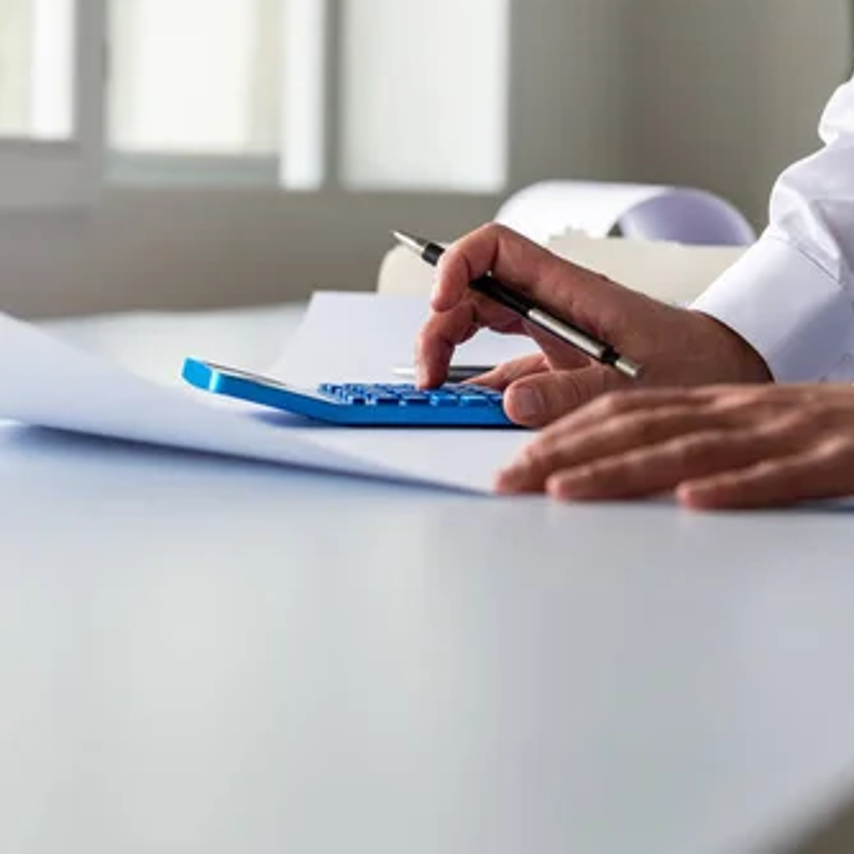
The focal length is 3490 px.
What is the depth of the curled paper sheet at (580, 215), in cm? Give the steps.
Endpoints: (500, 208), (667, 191)
True size ≈ 14.3 cm
Size in the image = √((667 - 500)² + (208 - 191)²) = 168 px
Distance = focal length × true size / size in the image = 3490 × 14.3 / 168 = 297.1 cm
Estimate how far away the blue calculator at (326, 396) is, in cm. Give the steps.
Endpoints: (185, 383), (505, 415)
True size ≈ 16.3 cm
Size in the image = √((505 - 185)² + (415 - 383)²) = 322 px
Distance = focal length × true size / size in the image = 3490 × 16.3 / 322 = 176.7 cm
